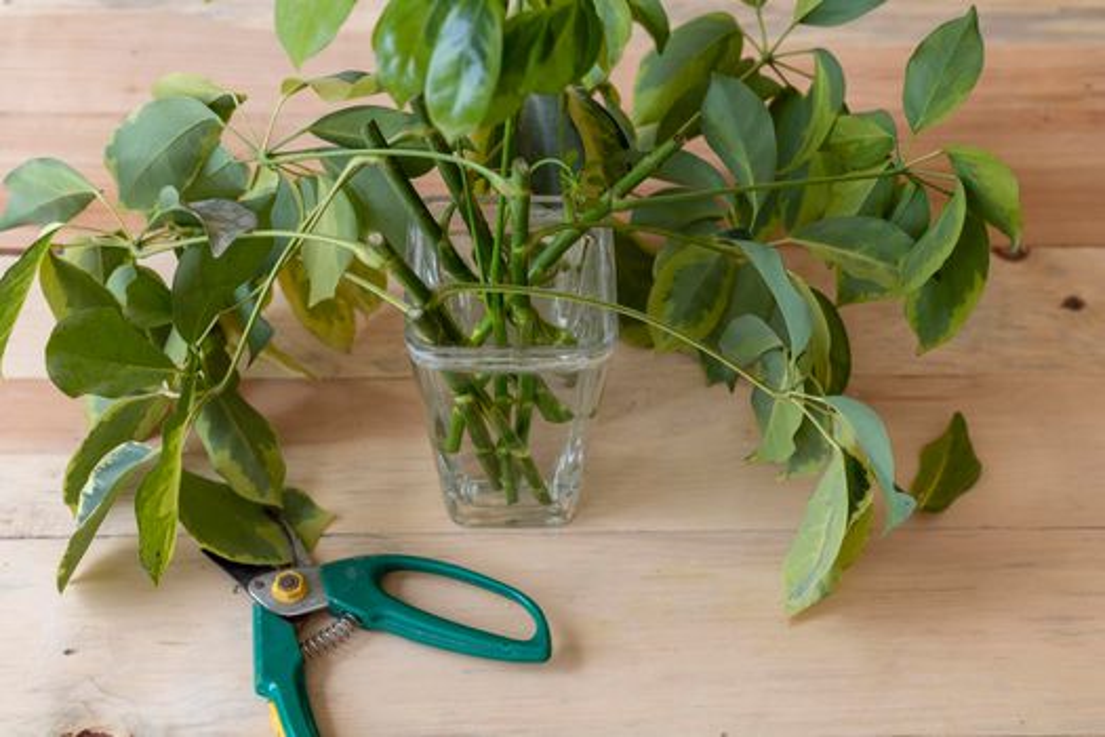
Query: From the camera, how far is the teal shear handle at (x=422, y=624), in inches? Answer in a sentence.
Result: The distance between the lens and the teal shear handle at (x=422, y=624) is 41.7 inches.
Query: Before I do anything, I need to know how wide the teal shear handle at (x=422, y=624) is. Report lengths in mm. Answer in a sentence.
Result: The teal shear handle at (x=422, y=624) measures 41 millimeters across.
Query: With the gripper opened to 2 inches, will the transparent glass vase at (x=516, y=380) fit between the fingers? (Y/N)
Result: N
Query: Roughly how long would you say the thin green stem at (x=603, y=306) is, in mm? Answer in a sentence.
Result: Taking its longest dimension, the thin green stem at (x=603, y=306) measures about 167 millimeters.
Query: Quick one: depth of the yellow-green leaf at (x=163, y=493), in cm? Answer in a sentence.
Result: The camera is separated from the yellow-green leaf at (x=163, y=493) by 97.7 centimeters.
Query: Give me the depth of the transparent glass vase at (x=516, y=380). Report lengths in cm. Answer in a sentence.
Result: The transparent glass vase at (x=516, y=380) lies at roughly 105.9 centimeters from the camera.
